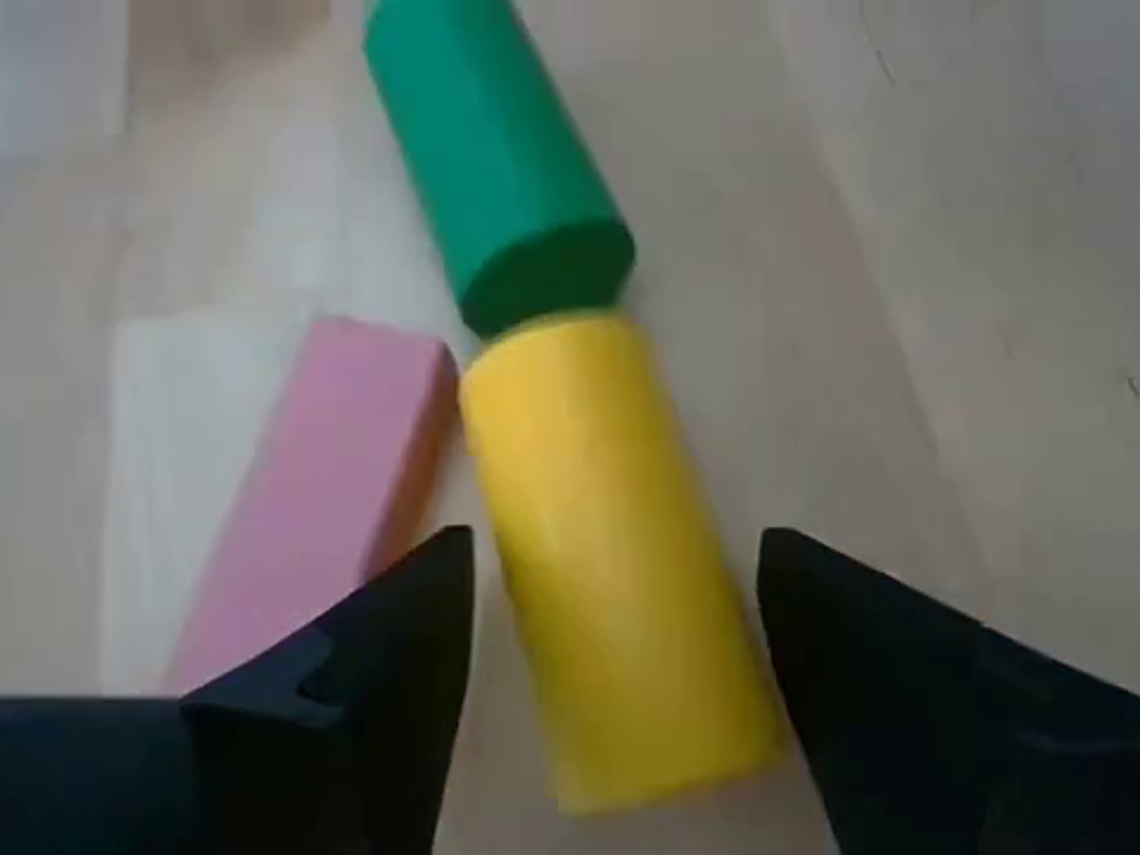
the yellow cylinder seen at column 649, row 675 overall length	6 centimeters
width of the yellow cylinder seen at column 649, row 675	3 centimeters
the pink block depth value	11 centimeters
